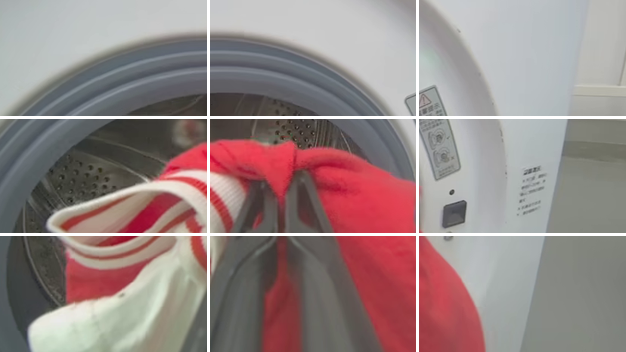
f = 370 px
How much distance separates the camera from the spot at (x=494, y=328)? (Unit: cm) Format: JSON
{"estimate_cm": 40.7}

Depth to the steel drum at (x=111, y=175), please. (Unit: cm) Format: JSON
{"estimate_cm": 56.1}

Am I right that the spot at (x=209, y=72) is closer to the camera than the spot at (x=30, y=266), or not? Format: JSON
{"estimate": true}

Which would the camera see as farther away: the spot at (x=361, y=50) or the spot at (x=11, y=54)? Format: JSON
{"estimate": "spot at (x=361, y=50)"}

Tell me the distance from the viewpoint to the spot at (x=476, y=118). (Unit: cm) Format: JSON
{"estimate_cm": 30.2}

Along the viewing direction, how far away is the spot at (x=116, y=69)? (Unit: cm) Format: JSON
{"estimate_cm": 20.6}

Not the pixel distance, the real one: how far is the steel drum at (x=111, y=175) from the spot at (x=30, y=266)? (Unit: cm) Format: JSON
{"estimate_cm": 28.3}

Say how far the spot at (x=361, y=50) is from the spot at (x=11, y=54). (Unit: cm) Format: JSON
{"estimate_cm": 20.6}

